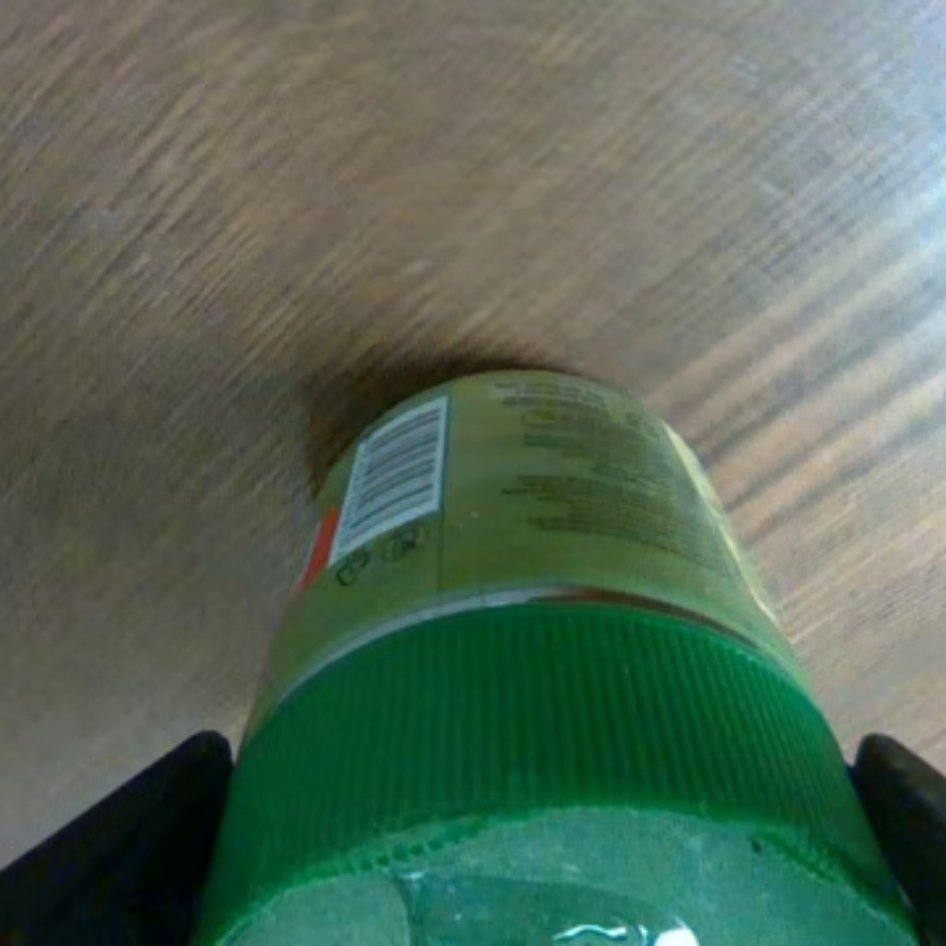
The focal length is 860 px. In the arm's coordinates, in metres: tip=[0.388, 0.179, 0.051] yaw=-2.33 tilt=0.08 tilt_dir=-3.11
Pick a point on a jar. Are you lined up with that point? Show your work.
Jar: pixel (518, 513)
Where the gripper would land: (515, 514)
Gap right in the image: about -0.001 m
Gap up in the image: about 0.028 m
Image right, in the arm's axes = (cos(yaw), sin(yaw)) = (cos(-2.33), sin(-2.33)) = (-0.688, -0.725)
Image up, in the arm's axes = (-sin(yaw), cos(yaw)) = (0.725, -0.688)
Move = gap right * image right + gap up * image up = -0.001 * (-0.688, -0.725) + 0.028 * (0.725, -0.688) = (0.021, -0.019) m
New position = tip + move = (0.388, 0.179) + (0.021, -0.019) = (0.409, 0.160) m
Length of the move = sqrt(0.021^2 + (-0.019)^2) = 0.028 m
Lined up (within 0.02 m)? 0.028 >= 0.02, so no
